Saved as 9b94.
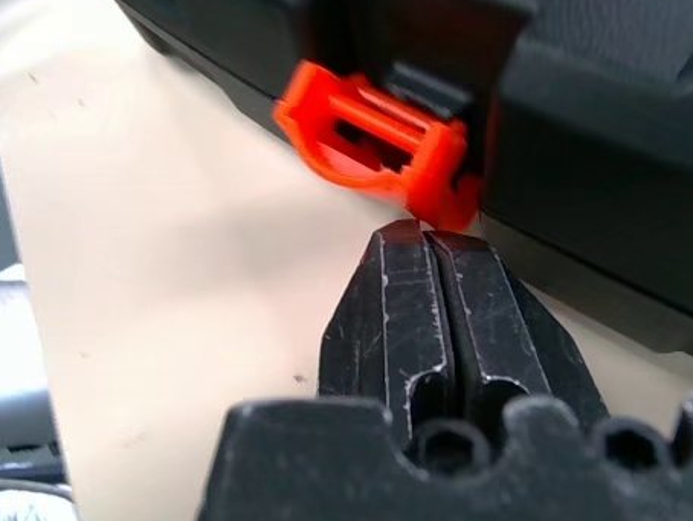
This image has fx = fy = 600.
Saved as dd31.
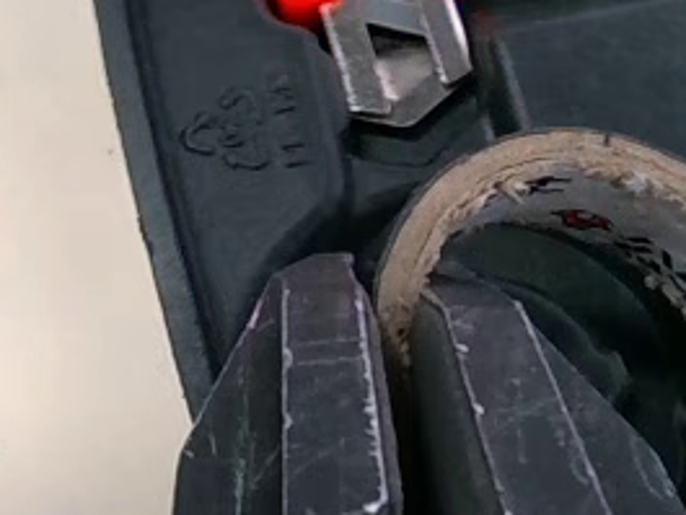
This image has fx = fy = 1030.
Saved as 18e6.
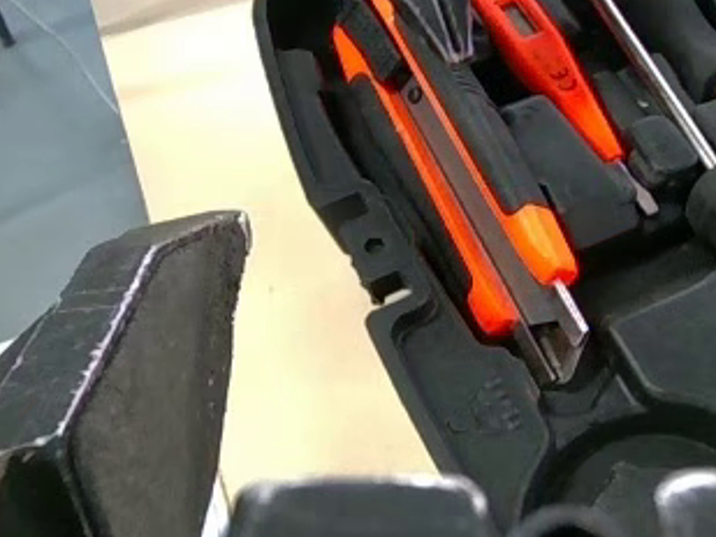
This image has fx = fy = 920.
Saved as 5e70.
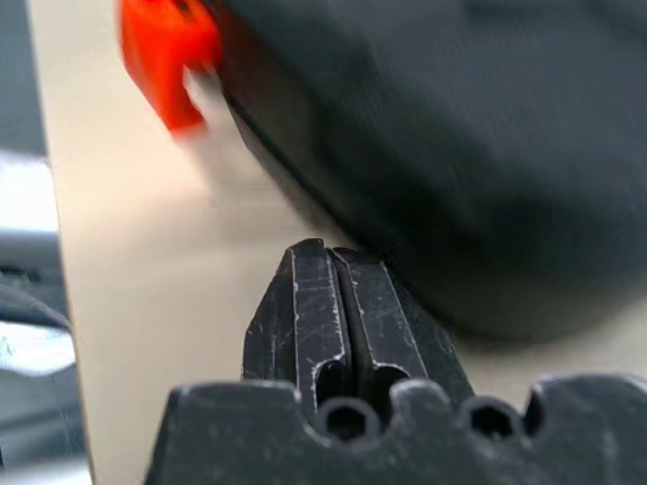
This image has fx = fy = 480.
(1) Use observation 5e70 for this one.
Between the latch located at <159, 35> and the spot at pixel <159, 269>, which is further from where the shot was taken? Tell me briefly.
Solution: the spot at pixel <159, 269>
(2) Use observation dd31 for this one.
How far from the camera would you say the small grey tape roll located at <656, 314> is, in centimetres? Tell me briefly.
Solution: The camera is 11.8 centimeters from the small grey tape roll located at <656, 314>.
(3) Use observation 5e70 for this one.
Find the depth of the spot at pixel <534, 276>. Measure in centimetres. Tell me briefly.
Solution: Depth: 9.3 centimeters.
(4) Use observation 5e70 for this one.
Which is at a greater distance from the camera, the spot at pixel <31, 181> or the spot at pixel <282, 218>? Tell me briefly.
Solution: The spot at pixel <31, 181> sits farther back.
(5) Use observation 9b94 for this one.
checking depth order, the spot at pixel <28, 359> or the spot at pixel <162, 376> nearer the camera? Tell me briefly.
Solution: The spot at pixel <162, 376> is closer.
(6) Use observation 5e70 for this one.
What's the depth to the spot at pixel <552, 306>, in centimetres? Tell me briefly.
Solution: 9.9 centimeters.
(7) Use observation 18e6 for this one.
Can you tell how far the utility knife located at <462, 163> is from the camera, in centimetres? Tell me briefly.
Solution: Estimated at 23.2 centimeters.
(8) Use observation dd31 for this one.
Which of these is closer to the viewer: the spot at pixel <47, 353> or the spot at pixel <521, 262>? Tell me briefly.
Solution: The spot at pixel <521, 262>, I think.
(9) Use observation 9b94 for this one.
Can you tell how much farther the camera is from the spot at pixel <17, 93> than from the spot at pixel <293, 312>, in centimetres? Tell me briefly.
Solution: 5.4 centimeters.
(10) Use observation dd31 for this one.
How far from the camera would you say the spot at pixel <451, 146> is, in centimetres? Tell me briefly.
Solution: The camera is 13.3 centimeters from the spot at pixel <451, 146>.
